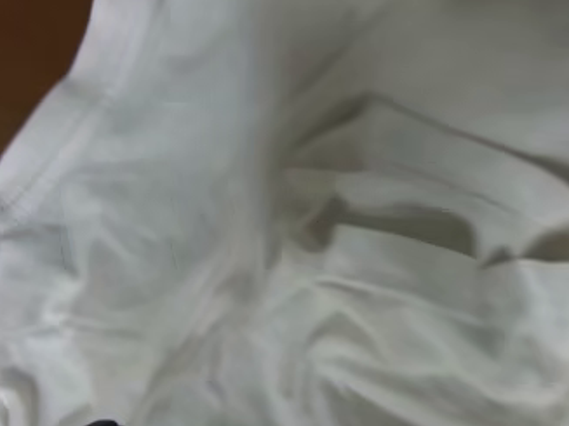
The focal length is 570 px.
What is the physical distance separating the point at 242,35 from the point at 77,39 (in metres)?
0.06

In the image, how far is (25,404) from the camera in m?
0.23

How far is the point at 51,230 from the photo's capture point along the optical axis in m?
0.22

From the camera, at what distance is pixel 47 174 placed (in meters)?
0.22

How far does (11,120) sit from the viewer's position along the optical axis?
0.22 meters

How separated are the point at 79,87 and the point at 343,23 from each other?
0.10m

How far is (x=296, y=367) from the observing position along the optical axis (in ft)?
0.70

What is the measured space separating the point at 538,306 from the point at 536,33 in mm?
104

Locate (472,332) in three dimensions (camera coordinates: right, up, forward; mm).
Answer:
(72, -46, 207)

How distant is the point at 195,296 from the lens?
0.702 feet

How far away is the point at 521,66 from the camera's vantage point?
7.95 inches

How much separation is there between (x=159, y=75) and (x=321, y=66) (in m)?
0.06

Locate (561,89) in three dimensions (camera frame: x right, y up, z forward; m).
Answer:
(0.104, 0.047, 0.202)

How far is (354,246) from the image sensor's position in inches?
8.24

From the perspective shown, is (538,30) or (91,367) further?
(91,367)

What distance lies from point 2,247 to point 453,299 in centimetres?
16.3

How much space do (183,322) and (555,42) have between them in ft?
0.57

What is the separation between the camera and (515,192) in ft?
0.67

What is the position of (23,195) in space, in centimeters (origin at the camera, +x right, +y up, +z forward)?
(-8.9, 0.5, 21.9)
